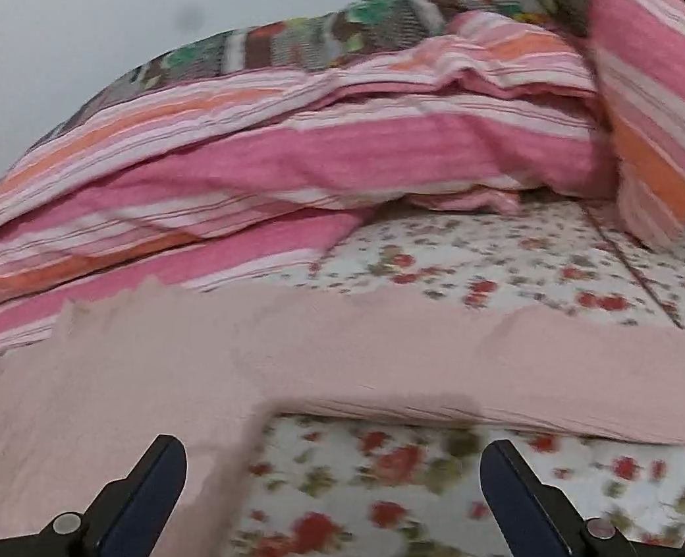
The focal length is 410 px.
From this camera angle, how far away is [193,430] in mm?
193

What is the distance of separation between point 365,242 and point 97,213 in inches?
12.35

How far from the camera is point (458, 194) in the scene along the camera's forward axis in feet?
1.342

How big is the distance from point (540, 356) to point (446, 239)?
0.654 ft

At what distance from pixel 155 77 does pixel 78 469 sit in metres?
0.524

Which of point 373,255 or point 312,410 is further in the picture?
point 373,255

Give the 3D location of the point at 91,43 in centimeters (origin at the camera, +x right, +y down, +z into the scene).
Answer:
(-45.0, -45.4, 55.1)

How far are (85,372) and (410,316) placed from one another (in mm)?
260

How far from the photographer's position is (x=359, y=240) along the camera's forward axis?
1.353 ft

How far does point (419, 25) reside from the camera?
44.2 cm

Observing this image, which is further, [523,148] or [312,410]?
[523,148]

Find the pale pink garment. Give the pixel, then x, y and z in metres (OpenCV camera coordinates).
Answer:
(95, 398), at (-0.178, 0.081, 0.243)

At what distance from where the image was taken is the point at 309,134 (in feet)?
1.273

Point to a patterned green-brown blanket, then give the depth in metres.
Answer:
(391, 22), 0.458 metres

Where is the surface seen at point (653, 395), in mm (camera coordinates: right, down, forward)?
(153, 51, 150)

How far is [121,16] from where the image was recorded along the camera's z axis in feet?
1.748

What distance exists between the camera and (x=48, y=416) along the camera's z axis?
0.236 meters

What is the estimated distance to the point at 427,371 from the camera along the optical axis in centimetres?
20.7
